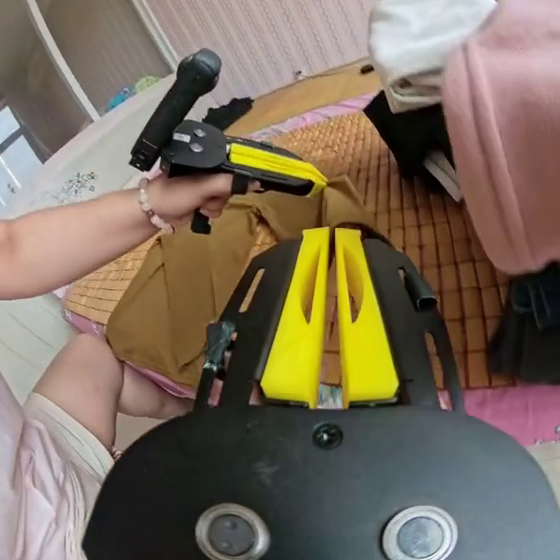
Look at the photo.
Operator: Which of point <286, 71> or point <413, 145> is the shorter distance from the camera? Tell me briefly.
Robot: Point <413, 145>, it seems.
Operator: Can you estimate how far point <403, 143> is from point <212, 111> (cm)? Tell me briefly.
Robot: Best guess: 167.6cm.
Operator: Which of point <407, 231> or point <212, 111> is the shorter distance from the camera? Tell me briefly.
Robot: Point <407, 231> is the nearer one.
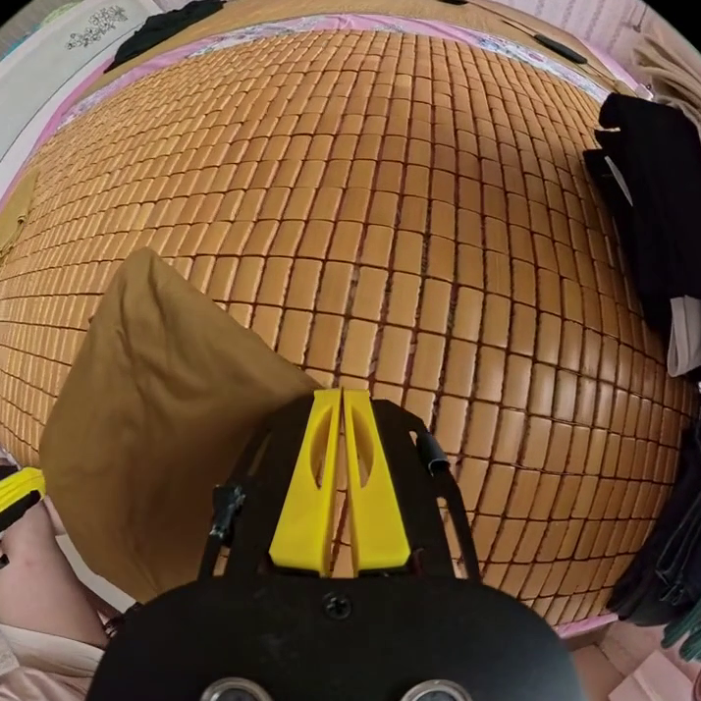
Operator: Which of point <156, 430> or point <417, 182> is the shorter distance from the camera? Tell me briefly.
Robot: Point <156, 430>, it seems.
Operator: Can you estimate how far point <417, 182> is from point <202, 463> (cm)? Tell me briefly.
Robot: Best guess: 26.2cm.
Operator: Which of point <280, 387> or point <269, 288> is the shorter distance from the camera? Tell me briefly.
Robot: Point <280, 387> is the nearer one.
